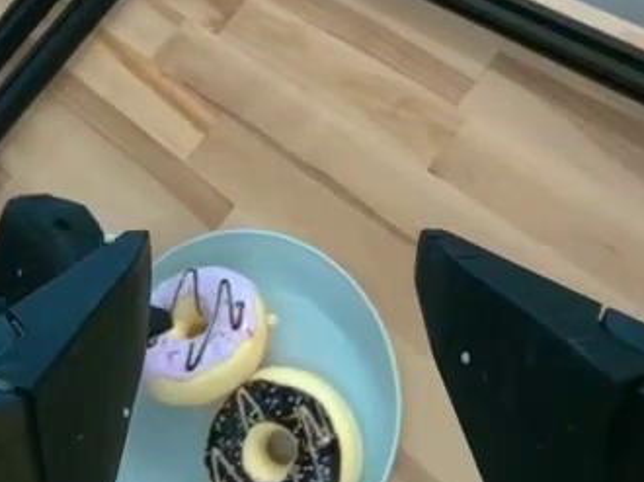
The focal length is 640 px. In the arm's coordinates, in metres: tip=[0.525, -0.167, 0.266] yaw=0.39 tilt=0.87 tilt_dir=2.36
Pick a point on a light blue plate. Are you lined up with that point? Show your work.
Light blue plate: pixel (328, 336)
Where the gripper would land if lowered straight down: (470, 380)
Offset right in the picture ~ -0.073 m
Offset up in the picture ~ 0.026 m
Picture right, in the arm's axes = (cos(yaw), sin(yaw)) = (cos(0.39), sin(0.39)) = (0.925, 0.380)
Picture up, in the arm's axes = (-sin(yaw), cos(yaw)) = (-0.380, 0.925)
Move = offset right * picture right + offset up * picture up = -0.073 * (0.925, 0.380) + 0.026 * (-0.380, 0.925) = (-0.077, -0.004) m
Target = tip + move = (0.525, -0.167) + (-0.077, -0.004) = (0.448, -0.171) m
Distance to move = sqrt((-0.077)**2 + (-0.004)**2) = 0.077 m
Lined up (within 0.02 m)? 0.077 >= 0.02, so no
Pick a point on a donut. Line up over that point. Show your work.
Donut: pixel (285, 434)
Where the gripper would land if lowered straight down: (470, 380)
Offset right in the picture ~ -0.093 m
Offset up in the picture ~ -0.026 m
Picture right, in the arm's axes = (cos(yaw), sin(yaw)) = (cos(0.39), sin(0.39)) = (0.925, 0.380)
Picture up, in the arm's axes = (-sin(yaw), cos(yaw)) = (-0.380, 0.925)
Move = offset right * picture right + offset up * picture up = -0.093 * (0.925, 0.380) + (-0.026) * (-0.380, 0.925) = (-0.076, -0.059) m
Target = tip + move = (0.525, -0.167) + (-0.076, -0.059) = (0.449, -0.226) m
Distance to move = sqrt((-0.076)**2 + (-0.059)**2) = 0.096 m
Already lined up (within 0.02 m)? 0.096 >= 0.02, so no
